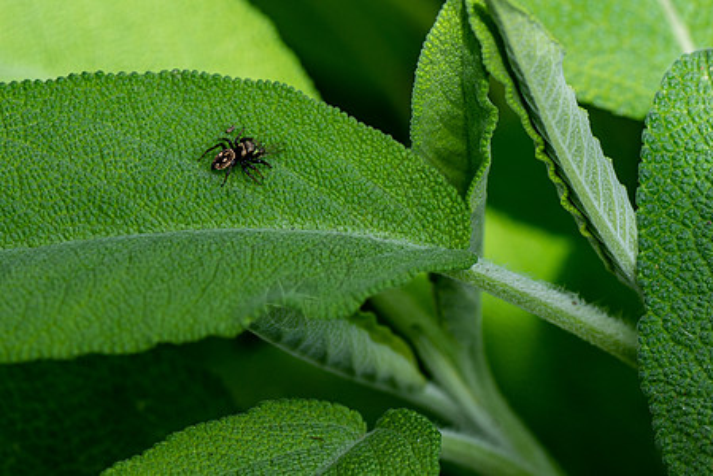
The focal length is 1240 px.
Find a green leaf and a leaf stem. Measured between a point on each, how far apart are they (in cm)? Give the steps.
Green leaf: pixel (345, 348), depth ≈ 12.7 cm
Leaf stem: pixel (554, 308), depth ≈ 11.9 cm
Offset across the image ≈ 2.1 cm
Depth offset = 12.7 - 11.9 = 0.8 cm
Straight-line distance = sqrt(offset across the image^2 + depth offset^2) = sqrt(2.1^2 + 0.8^2) = 2.2 cm
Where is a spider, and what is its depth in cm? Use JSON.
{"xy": [238, 156], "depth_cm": 11.5}
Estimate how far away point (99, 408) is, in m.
0.144
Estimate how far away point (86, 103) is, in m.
0.117
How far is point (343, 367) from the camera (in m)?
0.132
